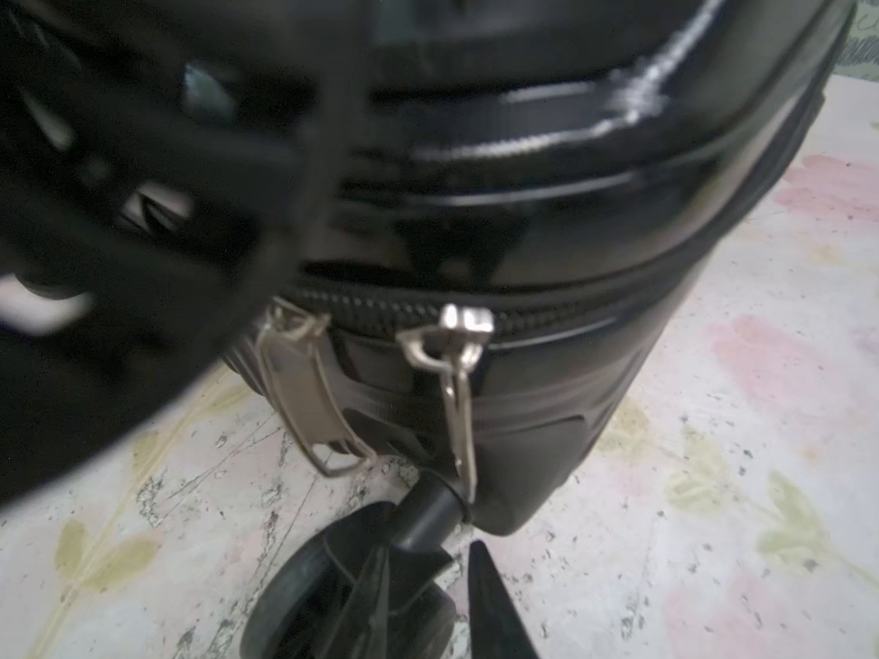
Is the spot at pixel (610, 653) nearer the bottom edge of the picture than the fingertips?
yes
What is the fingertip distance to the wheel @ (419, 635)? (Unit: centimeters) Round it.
3 cm
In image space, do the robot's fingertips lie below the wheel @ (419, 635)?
no
